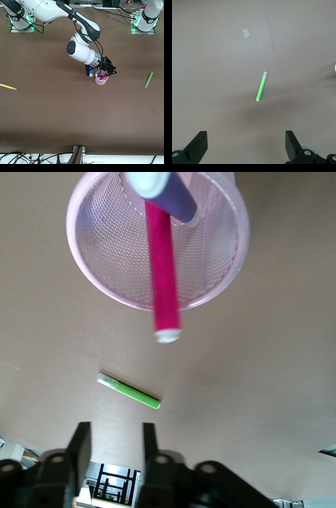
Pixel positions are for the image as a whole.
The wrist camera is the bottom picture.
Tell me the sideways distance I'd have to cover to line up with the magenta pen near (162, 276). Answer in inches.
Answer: Right: 1.0 in.
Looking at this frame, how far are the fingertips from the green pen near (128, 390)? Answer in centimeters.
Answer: 30.7 cm.
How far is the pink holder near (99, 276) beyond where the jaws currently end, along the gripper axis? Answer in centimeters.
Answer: 0.8 cm.
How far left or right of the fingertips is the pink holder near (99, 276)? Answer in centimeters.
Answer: Left: 1.1 cm.
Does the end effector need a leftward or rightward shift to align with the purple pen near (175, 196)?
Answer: Right.
